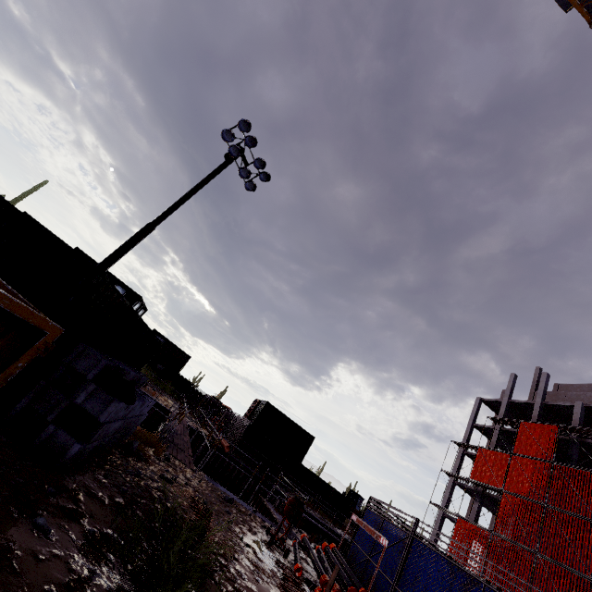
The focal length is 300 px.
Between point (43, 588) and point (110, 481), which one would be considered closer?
point (43, 588)

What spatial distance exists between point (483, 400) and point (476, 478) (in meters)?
12.4

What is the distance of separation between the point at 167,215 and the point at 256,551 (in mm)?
11221

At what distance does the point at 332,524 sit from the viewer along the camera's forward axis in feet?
83.8

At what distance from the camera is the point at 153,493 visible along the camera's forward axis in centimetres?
578

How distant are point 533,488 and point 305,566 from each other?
31.6 meters

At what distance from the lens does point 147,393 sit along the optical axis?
72.1 feet

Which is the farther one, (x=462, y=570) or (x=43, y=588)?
(x=462, y=570)

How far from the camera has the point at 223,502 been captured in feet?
29.4

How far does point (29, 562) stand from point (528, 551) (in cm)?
3891

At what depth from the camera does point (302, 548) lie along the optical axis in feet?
34.1

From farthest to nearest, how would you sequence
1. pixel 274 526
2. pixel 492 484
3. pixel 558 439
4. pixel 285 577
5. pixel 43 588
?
1. pixel 492 484
2. pixel 558 439
3. pixel 274 526
4. pixel 285 577
5. pixel 43 588

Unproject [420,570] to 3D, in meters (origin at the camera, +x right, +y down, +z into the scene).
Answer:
(2.88, 6.35, 6.85)

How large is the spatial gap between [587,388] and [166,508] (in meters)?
54.5

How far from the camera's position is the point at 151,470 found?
7.04m

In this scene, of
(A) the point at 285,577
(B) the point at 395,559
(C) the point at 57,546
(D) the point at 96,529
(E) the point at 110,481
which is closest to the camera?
(C) the point at 57,546

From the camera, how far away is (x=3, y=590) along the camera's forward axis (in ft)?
8.09

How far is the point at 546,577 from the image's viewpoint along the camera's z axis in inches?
934

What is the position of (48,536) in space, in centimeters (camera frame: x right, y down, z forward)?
(-278, 271, 333)

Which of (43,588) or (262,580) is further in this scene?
(262,580)

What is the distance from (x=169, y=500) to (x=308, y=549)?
5930mm

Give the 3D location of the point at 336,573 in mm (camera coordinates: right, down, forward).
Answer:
(875, 6045, 6438)

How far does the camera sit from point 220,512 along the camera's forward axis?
7.91m
